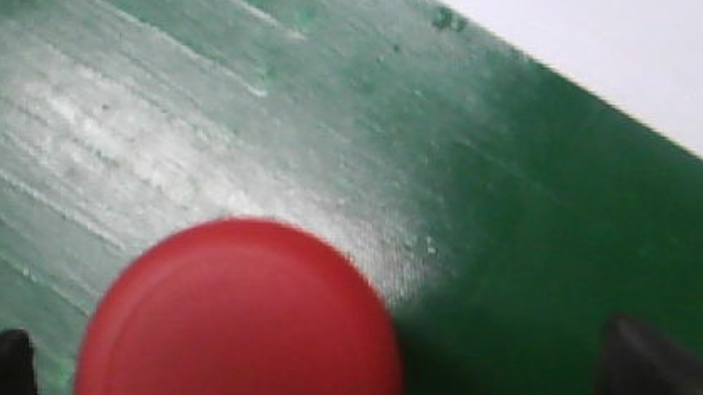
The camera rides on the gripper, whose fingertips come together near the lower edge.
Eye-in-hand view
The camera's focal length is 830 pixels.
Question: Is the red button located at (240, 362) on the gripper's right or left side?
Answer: left

